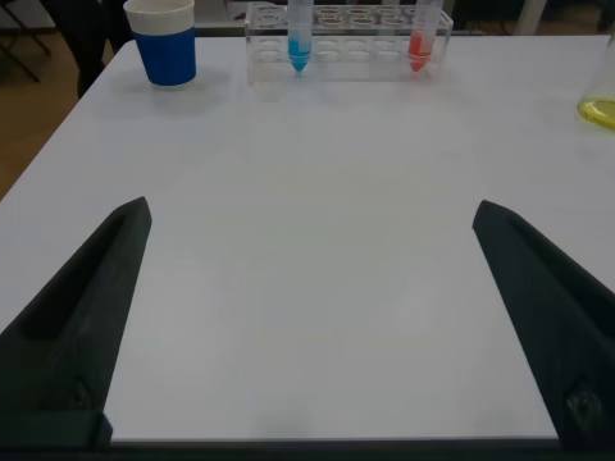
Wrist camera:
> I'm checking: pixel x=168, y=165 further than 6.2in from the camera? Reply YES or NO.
YES.
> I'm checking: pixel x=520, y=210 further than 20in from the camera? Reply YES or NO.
NO.
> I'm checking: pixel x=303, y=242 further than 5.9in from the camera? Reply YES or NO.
YES.
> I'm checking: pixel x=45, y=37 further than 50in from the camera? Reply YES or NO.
YES.
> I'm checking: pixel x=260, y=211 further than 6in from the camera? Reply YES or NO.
YES.
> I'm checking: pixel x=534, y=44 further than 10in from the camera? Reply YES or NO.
YES.
